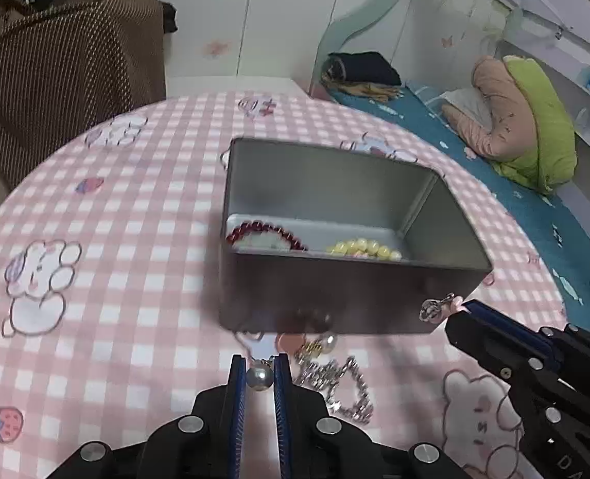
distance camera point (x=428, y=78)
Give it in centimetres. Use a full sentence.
Point (x=428, y=78) lies at roughly 162.5 centimeters from the camera.
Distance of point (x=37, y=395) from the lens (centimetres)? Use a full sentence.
Relative to the camera, point (x=37, y=395) sits at a depth of 11.4 centimeters.
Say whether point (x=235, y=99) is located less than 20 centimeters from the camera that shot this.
No.
